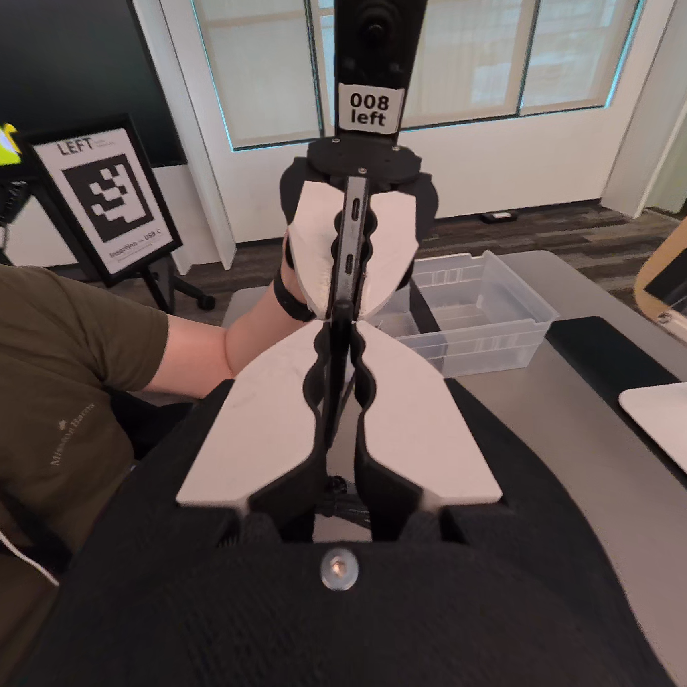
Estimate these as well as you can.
[request] Which is nearer to us in this shot, the spot at pixel (487, 167) or the spot at pixel (519, 588)?
[reply] spot at pixel (519, 588)
[request] If I'm looking through this camera, how far away is the spot at pixel (87, 528)? Report lengths in m. Leave out the unit.
[reply] 0.347
[request] ok so the spot at pixel (520, 681) and the spot at pixel (372, 5), which one is further away from the camera in this shot
[reply] spot at pixel (372, 5)
[request] If I'm looking through this camera, how far away is the spot at pixel (621, 329)? Report lengths in m. Leave out the unit.
[reply] 0.533
[request] What's the camera depth reading for the spot at pixel (636, 170)? Report lengths in m. Leave out the unit.
[reply] 2.580
